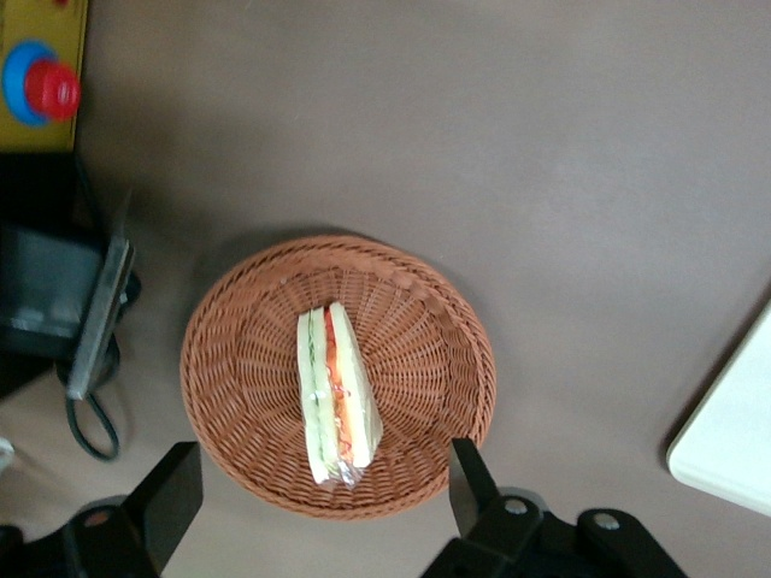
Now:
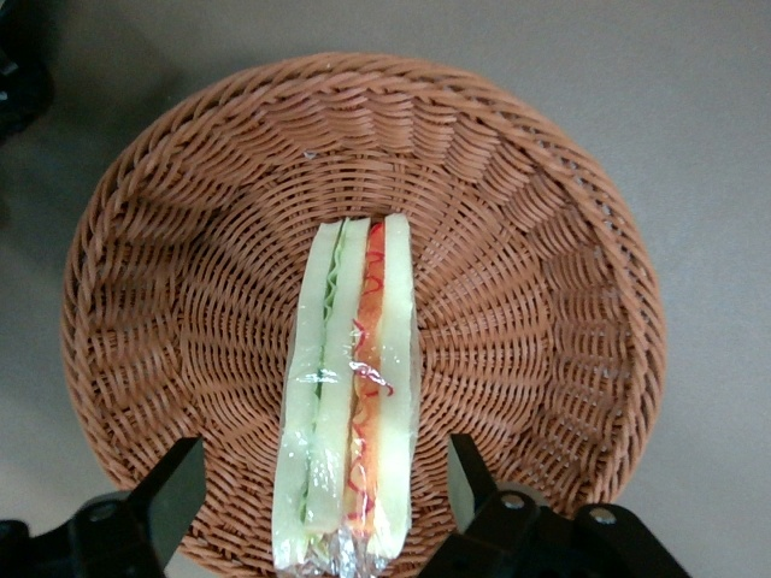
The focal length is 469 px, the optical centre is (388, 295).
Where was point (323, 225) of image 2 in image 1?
[301, 316]
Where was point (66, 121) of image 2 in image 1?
[152, 294]
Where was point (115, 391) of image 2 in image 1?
[218, 429]
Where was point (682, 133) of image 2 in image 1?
[476, 214]
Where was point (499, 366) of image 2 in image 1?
[417, 362]
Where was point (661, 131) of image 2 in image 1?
[465, 216]
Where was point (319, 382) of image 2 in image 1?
[316, 398]
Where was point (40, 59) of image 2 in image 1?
[133, 268]
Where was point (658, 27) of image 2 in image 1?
[443, 167]
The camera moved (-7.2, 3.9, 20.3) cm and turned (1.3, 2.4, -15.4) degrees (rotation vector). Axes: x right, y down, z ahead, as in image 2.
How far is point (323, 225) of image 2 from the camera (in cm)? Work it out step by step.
In image 1: (301, 316)
Lens distortion: small
With the camera's turn undone = (301, 316) rotated by (-1.3, -2.4, 15.4) degrees = (277, 300)
Parallax in y = 300 - 225 = 75 px
Pixels from centre = 300 - 295 = 5 px
Depth = (focal length * move down - pixels from centre * move ahead) / parallax = (469 * 3.9 - 5 * 20.3) / 75 = (1829.1 - 101.5) / 75 = 1727.6 / 75 = 23.0 cm
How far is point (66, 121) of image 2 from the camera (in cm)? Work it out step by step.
In image 1: (152, 294)
Lens distortion: small
With the camera's turn undone = (152, 294) rotated by (-1.3, -2.4, 15.4) degrees = (135, 238)
Parallax in y = 238 - 121 = 117 px
Pixels from centre = 238 - 295 = -57 px
Depth = (focal length * move down - pixels from centre * move ahead) / parallax = (469 * 3.9 - (-57) * 20.3) / 117 = (1829.1 - (-1157.1)) / 117 = 2986.2 / 117 = 25.5 cm
